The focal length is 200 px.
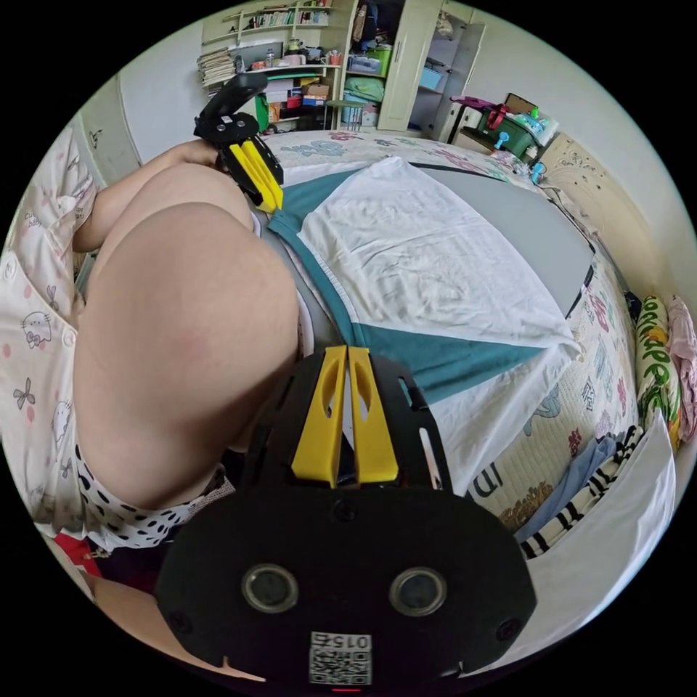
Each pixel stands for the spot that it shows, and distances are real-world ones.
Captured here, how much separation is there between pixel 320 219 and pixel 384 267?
0.171 m

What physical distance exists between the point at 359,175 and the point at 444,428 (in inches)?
24.53

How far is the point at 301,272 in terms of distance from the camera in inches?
12.35

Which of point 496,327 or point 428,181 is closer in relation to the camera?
point 496,327

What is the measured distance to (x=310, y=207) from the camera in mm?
373

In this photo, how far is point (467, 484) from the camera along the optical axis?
0.731ft

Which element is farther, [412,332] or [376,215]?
[376,215]

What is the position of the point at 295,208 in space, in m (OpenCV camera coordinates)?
(-0.107, -0.313, 0.370)

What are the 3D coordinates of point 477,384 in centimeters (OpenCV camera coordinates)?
(19.8, 4.6, 26.7)

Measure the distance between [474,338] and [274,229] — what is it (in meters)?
0.404

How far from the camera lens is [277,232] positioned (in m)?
0.333

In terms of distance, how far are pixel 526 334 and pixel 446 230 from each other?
0.277m

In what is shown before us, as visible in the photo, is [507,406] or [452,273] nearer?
[507,406]

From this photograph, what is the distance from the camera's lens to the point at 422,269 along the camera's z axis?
33.1 cm

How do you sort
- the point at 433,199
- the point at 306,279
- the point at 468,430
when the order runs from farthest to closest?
the point at 433,199 > the point at 306,279 > the point at 468,430

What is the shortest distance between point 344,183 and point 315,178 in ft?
0.302

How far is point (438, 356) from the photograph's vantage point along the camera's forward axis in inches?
10.89

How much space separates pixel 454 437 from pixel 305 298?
11.60 inches

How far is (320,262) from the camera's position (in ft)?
1.056

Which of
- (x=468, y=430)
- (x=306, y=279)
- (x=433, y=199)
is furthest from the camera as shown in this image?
(x=433, y=199)

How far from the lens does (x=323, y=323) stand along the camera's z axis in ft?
0.957

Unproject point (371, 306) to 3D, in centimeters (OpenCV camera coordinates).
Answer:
(3.9, -7.1, 30.1)

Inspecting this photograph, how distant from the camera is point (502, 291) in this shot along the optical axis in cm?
33.2
